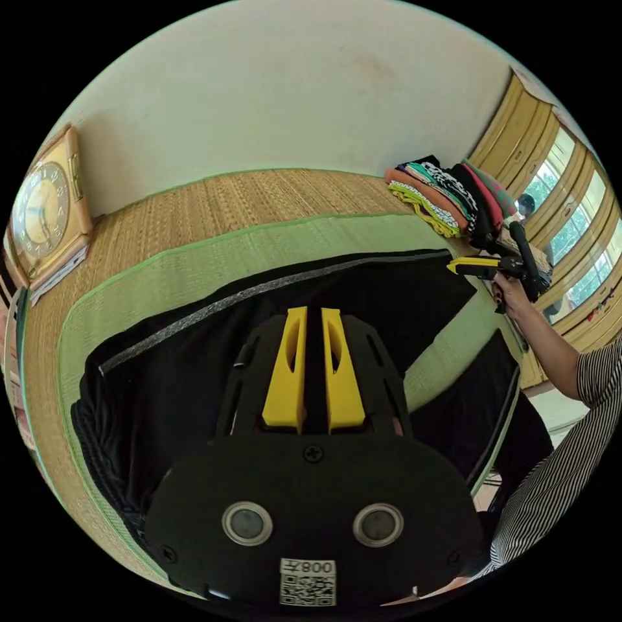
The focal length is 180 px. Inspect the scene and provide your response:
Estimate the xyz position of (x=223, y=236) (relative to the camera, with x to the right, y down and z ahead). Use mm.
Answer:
(-198, -177, 350)

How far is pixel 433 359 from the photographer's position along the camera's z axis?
1.106 feet

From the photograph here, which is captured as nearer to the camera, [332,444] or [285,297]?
[332,444]

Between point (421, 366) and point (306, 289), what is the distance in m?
0.27

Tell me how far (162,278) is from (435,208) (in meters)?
0.99

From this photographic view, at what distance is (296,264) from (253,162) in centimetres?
49.7

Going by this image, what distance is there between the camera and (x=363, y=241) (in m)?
0.45

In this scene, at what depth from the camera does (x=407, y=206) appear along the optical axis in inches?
27.28

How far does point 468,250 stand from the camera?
0.71 metres

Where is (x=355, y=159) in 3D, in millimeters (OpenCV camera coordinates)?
(190, -731, 642)

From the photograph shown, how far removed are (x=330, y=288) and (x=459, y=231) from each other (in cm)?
73.7

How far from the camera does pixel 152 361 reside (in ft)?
0.65

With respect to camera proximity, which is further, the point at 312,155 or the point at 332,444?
the point at 312,155

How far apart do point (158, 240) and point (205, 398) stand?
37.1cm

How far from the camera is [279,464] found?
1.75 inches

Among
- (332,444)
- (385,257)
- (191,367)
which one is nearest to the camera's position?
(332,444)

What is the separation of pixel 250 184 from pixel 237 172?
0.11 metres

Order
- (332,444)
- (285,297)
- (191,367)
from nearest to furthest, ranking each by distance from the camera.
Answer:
(332,444) → (191,367) → (285,297)

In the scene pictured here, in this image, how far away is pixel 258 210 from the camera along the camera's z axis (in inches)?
16.42

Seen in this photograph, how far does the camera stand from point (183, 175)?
1.259ft

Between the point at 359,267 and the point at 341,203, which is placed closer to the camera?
the point at 359,267

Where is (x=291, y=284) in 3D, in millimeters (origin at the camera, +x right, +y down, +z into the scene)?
(-41, -58, 321)

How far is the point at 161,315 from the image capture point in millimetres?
239
